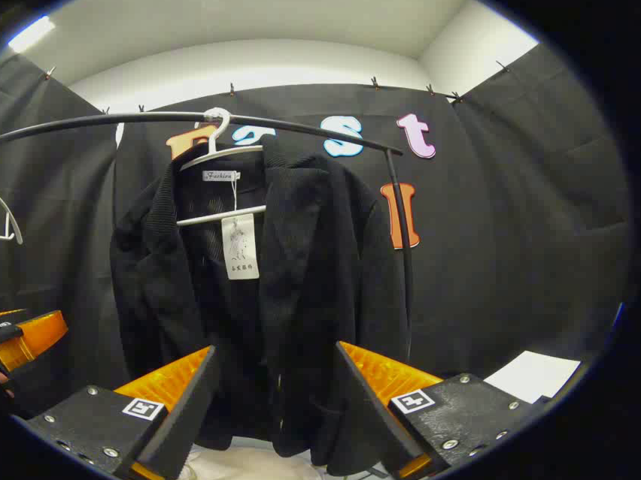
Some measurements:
Report the depth value at the rail at (147, 119). In centimetres, please.

Maybe 24.5 centimetres.

Estimate the real-world distance between the rail at (147, 119) and the point at (125, 233). In centimetres, please.

Close to 20.8 centimetres.

Which of these is closer to the viewer: the point at (264, 137) or the point at (435, 330)?

The point at (264, 137) is nearer.

From the viewpoint of this shot, is the jacket at (267, 282) under 10 centimetres away? Reply YES or NO.

NO

